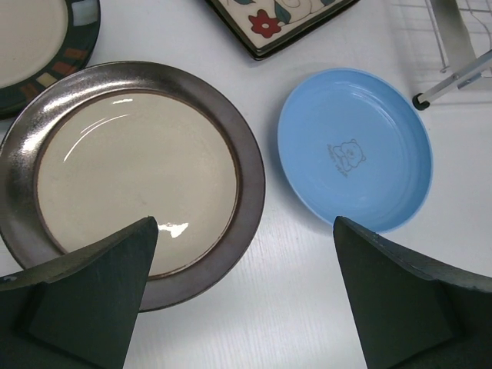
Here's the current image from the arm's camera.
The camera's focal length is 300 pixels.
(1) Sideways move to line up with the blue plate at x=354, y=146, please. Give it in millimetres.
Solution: Right: 132 mm
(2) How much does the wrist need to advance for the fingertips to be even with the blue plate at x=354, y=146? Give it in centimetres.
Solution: 19.2 cm
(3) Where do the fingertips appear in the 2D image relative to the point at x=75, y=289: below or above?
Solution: Above
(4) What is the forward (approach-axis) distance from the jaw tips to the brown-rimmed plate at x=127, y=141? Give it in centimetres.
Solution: 13.3 cm
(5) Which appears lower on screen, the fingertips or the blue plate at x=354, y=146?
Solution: The fingertips
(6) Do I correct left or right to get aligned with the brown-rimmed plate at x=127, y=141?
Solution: Left
